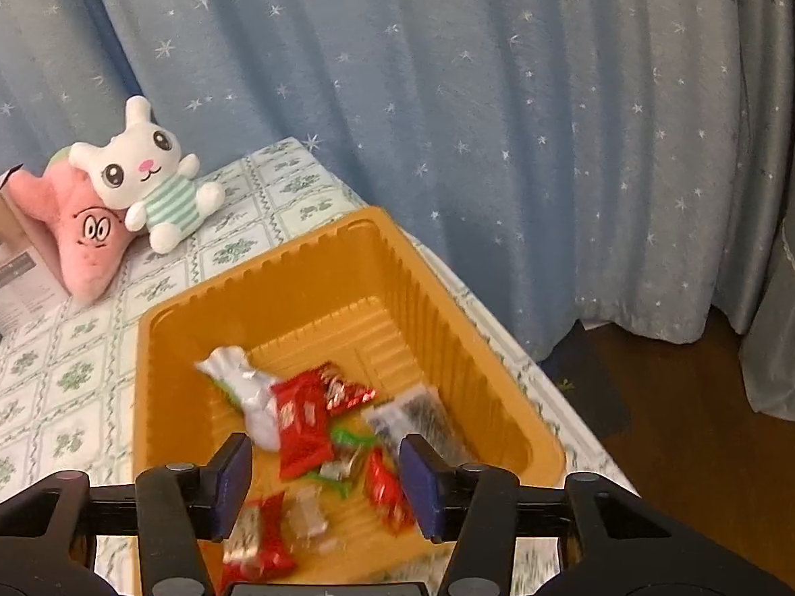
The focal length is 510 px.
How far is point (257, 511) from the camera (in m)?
0.272
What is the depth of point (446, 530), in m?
0.093
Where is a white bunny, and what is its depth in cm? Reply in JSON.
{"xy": [141, 173], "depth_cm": 55.0}
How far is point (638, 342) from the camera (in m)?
1.115
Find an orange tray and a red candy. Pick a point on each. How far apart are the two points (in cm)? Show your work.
Orange tray: at (351, 294), depth ≈ 41.0 cm
Red candy: at (302, 398), depth ≈ 31.8 cm
Difference across the image ≈ 8.0 cm
Depth difference = 41.0 - 31.8 = 9.2 cm
Total distance = √(difference across the image² + depth difference²) = √(8.0² + 9.2²) = 12.2 cm
